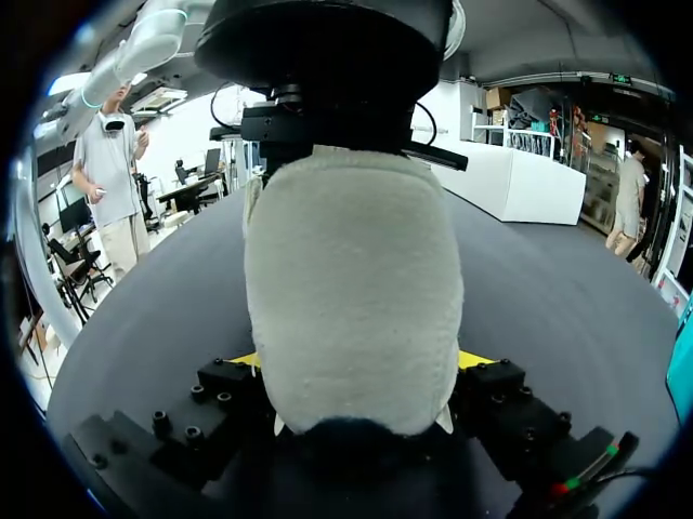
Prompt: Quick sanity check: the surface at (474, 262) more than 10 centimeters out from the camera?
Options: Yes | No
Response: Yes

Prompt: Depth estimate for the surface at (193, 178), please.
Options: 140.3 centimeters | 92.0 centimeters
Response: 140.3 centimeters

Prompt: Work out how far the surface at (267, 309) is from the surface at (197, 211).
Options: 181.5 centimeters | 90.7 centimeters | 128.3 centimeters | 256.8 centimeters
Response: 181.5 centimeters

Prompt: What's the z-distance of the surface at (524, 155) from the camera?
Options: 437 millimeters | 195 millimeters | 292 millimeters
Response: 292 millimeters

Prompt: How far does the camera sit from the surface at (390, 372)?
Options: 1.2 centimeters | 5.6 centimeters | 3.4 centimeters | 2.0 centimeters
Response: 5.6 centimeters

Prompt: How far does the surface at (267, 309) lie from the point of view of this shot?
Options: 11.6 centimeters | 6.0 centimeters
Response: 6.0 centimeters

